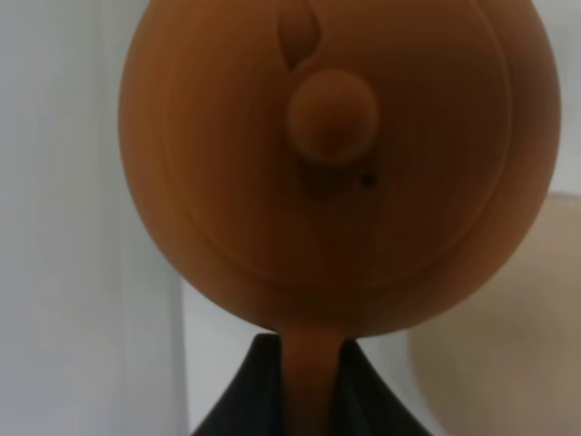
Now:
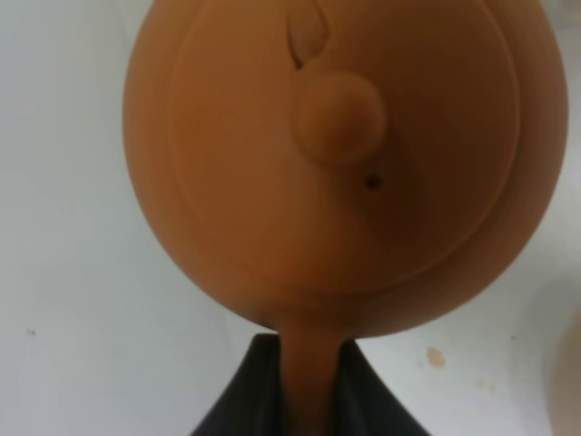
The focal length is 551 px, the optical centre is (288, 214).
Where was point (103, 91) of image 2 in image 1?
out of view
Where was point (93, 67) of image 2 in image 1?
out of view
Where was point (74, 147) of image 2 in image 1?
out of view
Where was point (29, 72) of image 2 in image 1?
out of view
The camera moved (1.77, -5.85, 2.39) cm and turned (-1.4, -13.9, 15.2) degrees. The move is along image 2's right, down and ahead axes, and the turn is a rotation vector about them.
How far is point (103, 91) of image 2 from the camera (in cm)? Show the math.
In image 1: out of view, so can't triangulate
Depth by eye: about 28.0 cm
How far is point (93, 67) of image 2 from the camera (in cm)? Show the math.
In image 1: out of view, so can't triangulate
Depth by eye: about 28.0 cm
